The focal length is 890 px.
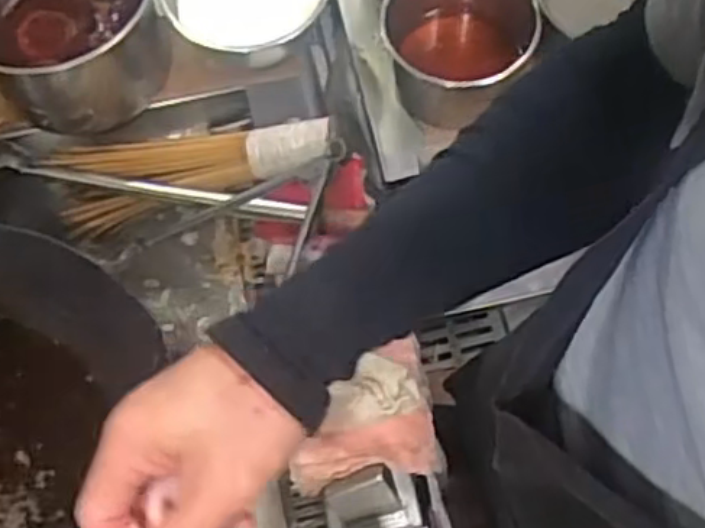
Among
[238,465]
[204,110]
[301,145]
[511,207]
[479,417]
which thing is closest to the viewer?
[238,465]

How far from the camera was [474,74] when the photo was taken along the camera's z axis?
0.98 meters

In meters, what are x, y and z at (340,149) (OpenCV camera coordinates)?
(-0.010, -0.100, 0.773)

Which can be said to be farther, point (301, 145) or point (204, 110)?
point (204, 110)

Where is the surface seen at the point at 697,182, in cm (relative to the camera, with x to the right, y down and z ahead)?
(13.1, -3.1, 33.2)

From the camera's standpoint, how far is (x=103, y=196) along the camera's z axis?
0.89 m

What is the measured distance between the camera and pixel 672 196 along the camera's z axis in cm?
35.1

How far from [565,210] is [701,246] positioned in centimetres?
12.5

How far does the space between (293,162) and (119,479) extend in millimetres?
482

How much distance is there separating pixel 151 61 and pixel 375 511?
0.50m

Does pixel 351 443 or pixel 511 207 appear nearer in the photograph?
pixel 511 207

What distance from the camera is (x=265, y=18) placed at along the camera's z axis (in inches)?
34.28

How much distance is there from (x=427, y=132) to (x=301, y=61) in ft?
0.50

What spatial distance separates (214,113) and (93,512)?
2.025 ft

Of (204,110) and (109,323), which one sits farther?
(204,110)

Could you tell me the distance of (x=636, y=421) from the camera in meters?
0.39

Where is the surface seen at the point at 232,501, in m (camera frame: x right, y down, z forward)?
(-0.052, 0.103, 0.389)

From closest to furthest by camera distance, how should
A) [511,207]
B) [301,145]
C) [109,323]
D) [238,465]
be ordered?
[238,465], [511,207], [109,323], [301,145]

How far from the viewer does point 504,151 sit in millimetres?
458

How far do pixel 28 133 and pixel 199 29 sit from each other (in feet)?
0.69

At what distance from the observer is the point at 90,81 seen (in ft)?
2.78

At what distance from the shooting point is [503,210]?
1.465ft

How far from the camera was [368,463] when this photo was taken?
74.3 centimetres
